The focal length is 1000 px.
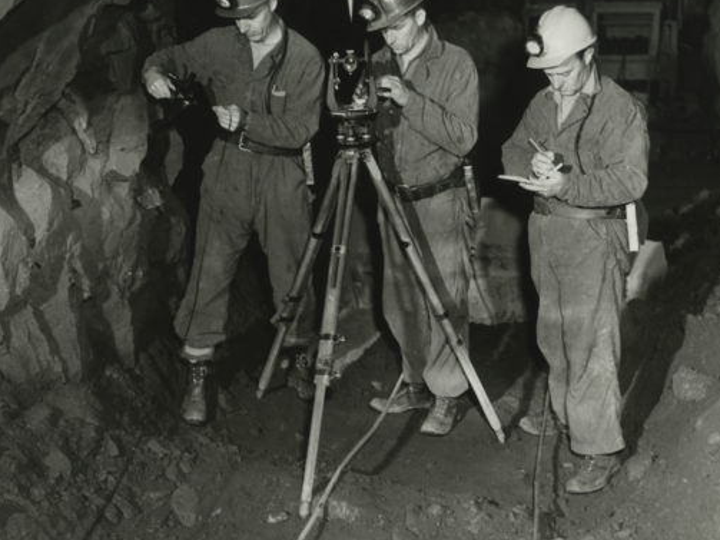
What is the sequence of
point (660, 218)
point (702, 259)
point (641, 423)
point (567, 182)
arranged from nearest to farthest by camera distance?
1. point (567, 182)
2. point (641, 423)
3. point (702, 259)
4. point (660, 218)

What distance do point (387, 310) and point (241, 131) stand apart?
124cm

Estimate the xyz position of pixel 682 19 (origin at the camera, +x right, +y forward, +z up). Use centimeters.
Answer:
(375, 1173, 292)

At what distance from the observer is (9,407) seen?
4515 millimetres

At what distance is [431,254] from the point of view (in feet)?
16.9

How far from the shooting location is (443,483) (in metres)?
4.91

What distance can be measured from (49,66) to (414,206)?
187cm

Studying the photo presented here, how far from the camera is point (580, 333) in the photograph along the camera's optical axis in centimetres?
464

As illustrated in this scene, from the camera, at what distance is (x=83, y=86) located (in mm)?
4935

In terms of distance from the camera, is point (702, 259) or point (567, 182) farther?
point (702, 259)

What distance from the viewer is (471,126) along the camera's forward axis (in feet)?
15.9

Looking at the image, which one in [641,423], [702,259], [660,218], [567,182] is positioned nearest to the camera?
[567,182]

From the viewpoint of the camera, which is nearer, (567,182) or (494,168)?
(567,182)

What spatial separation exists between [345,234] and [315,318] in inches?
55.7

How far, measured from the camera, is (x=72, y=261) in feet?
16.3

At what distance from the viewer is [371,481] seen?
4831 mm

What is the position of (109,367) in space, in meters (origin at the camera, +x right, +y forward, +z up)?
(-1.30, 5.22, -0.51)

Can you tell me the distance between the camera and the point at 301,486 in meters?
4.75

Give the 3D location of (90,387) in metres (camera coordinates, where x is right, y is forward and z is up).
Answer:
(-1.34, 4.98, -0.58)

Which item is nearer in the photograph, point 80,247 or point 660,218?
point 80,247

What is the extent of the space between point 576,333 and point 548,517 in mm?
852

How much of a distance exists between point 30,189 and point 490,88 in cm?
470

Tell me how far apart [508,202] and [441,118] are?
2.87 meters
